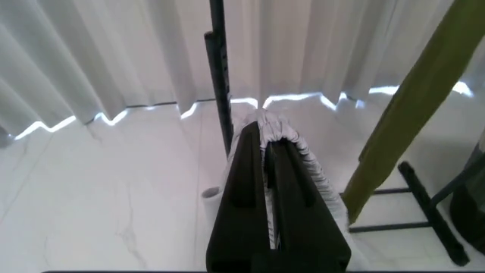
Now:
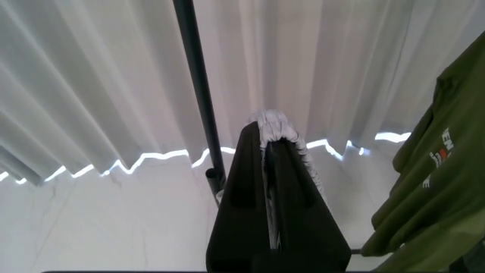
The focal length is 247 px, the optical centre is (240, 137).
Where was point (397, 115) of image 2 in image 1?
[392, 64]
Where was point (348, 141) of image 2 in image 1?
[342, 92]
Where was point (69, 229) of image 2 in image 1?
[44, 181]
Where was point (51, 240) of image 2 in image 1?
[23, 192]
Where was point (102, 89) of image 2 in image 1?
[81, 21]
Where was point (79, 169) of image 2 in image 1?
[58, 122]
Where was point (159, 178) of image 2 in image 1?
[145, 130]
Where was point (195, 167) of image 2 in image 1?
[185, 118]
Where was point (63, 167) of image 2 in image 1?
[38, 123]
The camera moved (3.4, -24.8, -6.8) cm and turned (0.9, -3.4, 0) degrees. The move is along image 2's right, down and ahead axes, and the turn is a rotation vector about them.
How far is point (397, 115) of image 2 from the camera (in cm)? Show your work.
Same point in image 1: (392, 64)
Lens distortion: small
Corrected for the turn = (392, 64) rotated by (-0.9, 3.4, 0) degrees = (412, 65)
Parallax in y = 65 − 115 = -50 px
Pixels from centre = 65 − 137 = -72 px
Depth = (focal length × move down − pixels from centre × move ahead) ÷ parallax = (247 × (-24.8) − (-72) × (-6.8)) ÷ (-50) = (-6125.6 − 489.6) ÷ (-50) = -6615.2 ÷ (-50) = 132.3 cm
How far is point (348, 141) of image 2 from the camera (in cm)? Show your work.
Same point in image 1: (342, 92)
Lens distortion: small
Corrected for the turn = (342, 92) rotated by (-0.9, 3.4, 0) degrees = (359, 95)
Parallax in y = 95 − 141 = -46 px
Pixels from centre = 95 − 137 = -42 px
Depth = (focal length × move down − pixels from centre × move ahead) ÷ parallax = (247 × (-24.8) − (-42) × (-6.8)) ÷ (-46) = (-6125.6 − 285.6) ÷ (-46) = -6411.2 ÷ (-46) = 139.4 cm
